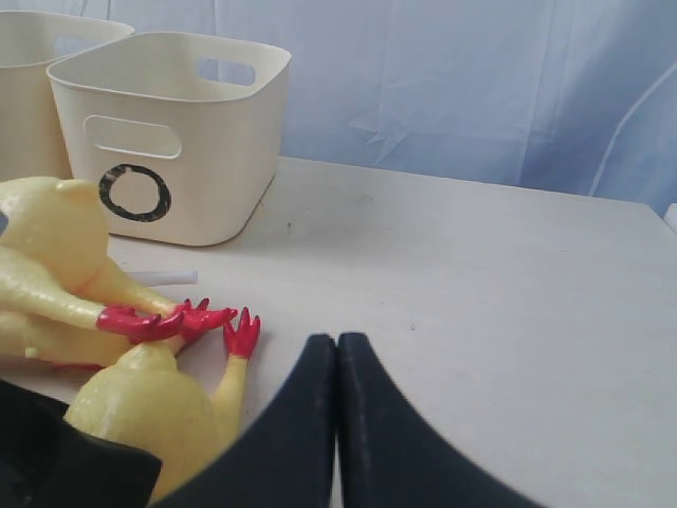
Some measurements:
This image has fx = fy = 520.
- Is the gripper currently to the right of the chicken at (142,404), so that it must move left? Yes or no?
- yes
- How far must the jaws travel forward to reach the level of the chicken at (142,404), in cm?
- 9.7 centimetres
